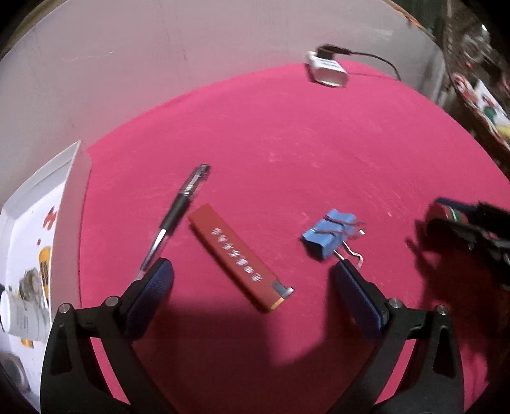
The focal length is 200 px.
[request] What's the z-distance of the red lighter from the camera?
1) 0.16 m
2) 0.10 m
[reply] 2
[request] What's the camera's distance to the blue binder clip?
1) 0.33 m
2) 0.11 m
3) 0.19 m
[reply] 2
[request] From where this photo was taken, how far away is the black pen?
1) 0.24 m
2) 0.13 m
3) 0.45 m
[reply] 2
